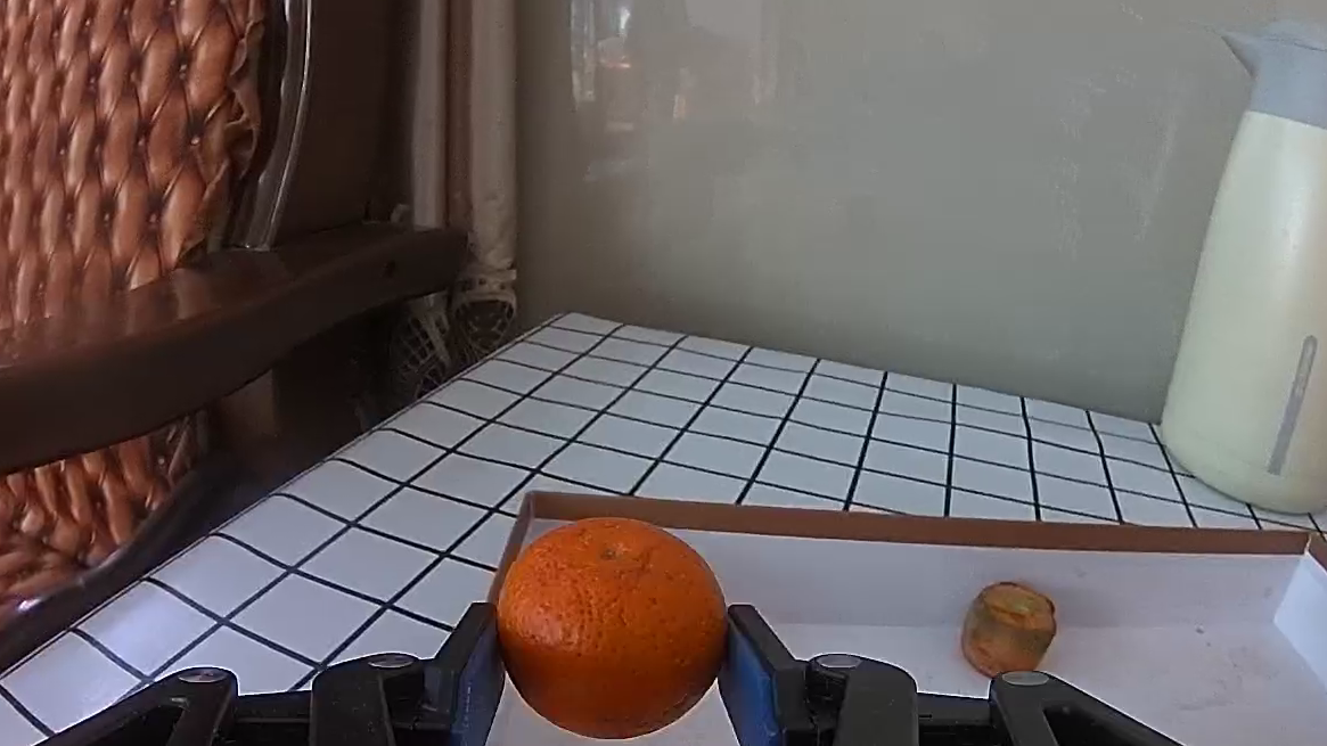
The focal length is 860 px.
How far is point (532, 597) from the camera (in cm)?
13.2
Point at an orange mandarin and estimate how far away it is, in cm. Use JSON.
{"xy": [612, 626], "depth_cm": 12.6}
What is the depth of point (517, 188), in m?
0.66
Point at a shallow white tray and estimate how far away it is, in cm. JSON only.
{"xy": [1299, 613], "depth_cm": 26.6}
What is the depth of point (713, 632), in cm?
13.1
